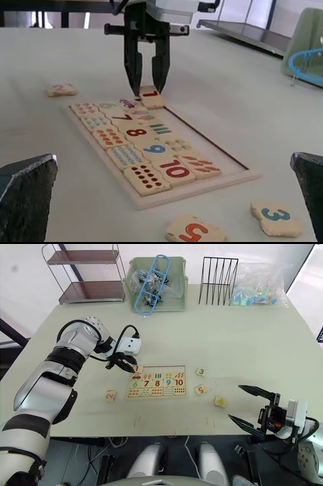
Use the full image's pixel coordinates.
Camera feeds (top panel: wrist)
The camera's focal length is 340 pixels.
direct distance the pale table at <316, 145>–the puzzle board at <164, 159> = 18.0 cm
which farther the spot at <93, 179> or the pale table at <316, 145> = the pale table at <316, 145>
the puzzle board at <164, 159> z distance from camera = 30.8 cm
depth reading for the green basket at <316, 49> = 59.6 cm
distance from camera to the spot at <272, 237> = 23.8 cm
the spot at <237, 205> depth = 26.6 cm
